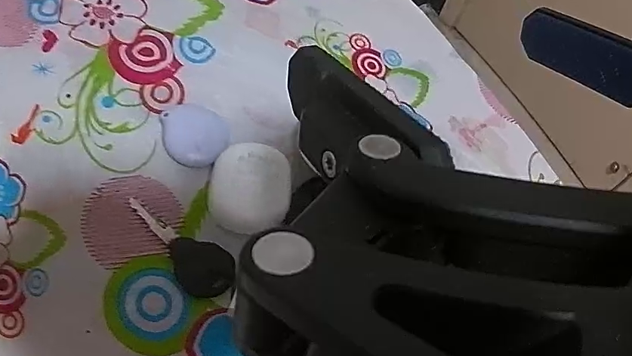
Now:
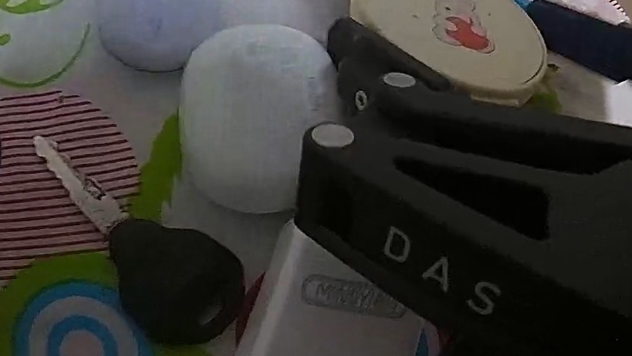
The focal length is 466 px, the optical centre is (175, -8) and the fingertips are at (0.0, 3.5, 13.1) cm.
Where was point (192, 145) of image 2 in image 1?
[213, 201]
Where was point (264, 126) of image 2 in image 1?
[249, 193]
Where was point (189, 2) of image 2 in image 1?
[214, 131]
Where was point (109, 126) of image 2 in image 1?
[168, 193]
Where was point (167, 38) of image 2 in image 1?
[202, 151]
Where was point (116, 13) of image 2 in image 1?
[173, 136]
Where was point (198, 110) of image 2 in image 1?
[218, 184]
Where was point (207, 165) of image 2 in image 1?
[220, 211]
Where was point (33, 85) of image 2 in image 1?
[127, 171]
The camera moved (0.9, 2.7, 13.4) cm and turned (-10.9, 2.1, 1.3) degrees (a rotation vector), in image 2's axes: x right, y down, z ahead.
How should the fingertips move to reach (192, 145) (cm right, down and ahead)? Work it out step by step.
Same point in image 1: (213, 201)
Lens distortion: too large to triangulate
Depth by eye ≈ 11.4 cm
Right of the camera ≈ 0.4 cm
Down from the camera ≈ 3.9 cm
Offset = (right, down, depth) − fingertips = (0.4, 3.9, 11.4) − (0.0, 3.5, 13.1) = (0.4, 0.4, -1.7) cm
Is that point where the fingertips would close? yes
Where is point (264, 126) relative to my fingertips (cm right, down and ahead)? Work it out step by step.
Same point in image 1: (249, 193)
Lens distortion: too large to triangulate
Depth by eye ≈ 11.1 cm
Right of the camera = (x − centre x) × depth ÷ focal length = (264 − 175) × 11.1 ÷ 466 = 2.1 cm
Down from the camera = (y − centre y) × depth ÷ focal length = (126 − (-8)) × 11.1 ÷ 466 = 3.2 cm
Offset = (right, down, depth) − fingertips = (2.1, 3.2, 11.1) − (0.0, 3.5, 13.1) = (2.1, -0.3, -2.0) cm
Is that point where the fingertips would close? maybe
